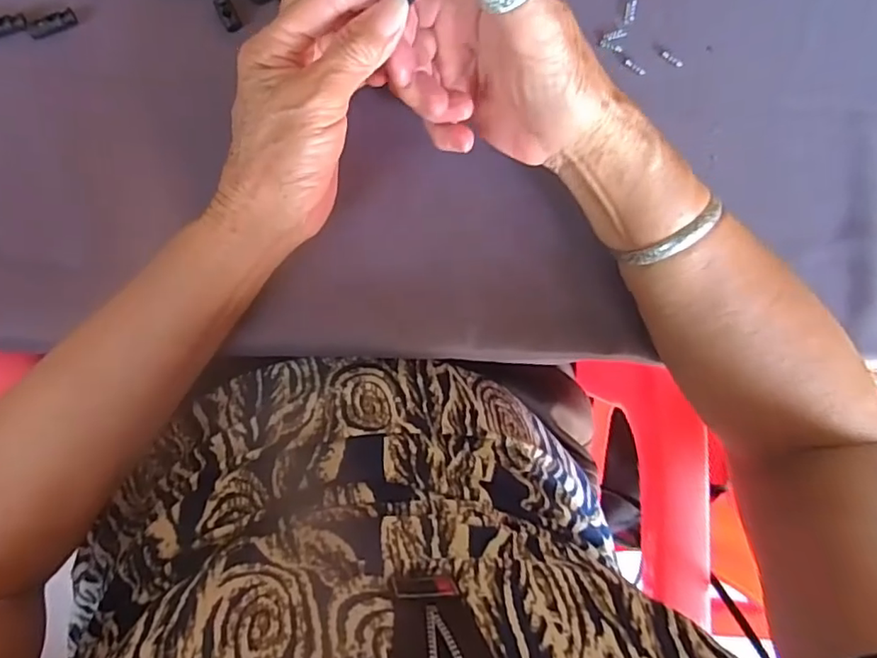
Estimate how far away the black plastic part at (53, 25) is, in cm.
30.0
